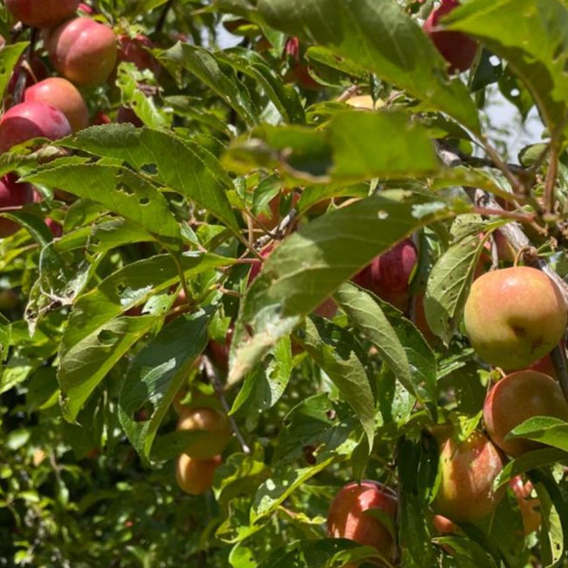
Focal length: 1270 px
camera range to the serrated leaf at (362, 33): 15 in
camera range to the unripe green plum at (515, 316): 20 in
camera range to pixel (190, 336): 21 in
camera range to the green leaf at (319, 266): 15 in
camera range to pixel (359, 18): 15 in
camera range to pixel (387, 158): 14 in
